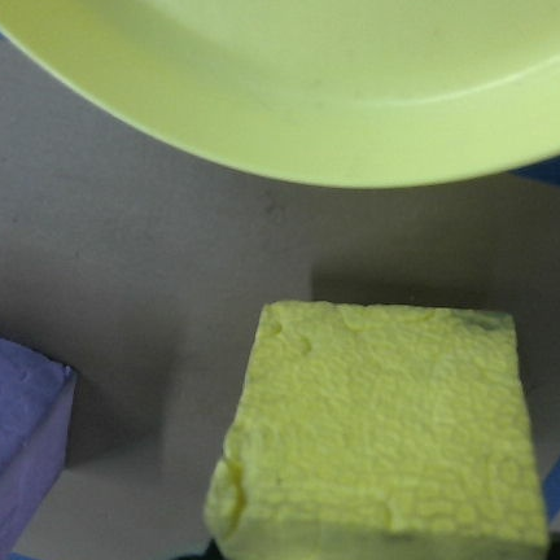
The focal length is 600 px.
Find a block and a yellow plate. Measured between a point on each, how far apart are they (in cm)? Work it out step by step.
Block: pixel (377, 471), depth: about 11.6 cm
Yellow plate: pixel (351, 78), depth: about 12.2 cm
Offset across the image: about 7.8 cm
Depth offset = 12.2 - 11.6 = 0.6 cm
Distance = sqrt(offset across the image^2 + depth offset^2) = sqrt(7.8^2 + 0.6^2) = 7.8 cm
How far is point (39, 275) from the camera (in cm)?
17.4
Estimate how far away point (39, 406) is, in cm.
17.7
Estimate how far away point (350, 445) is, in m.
0.121
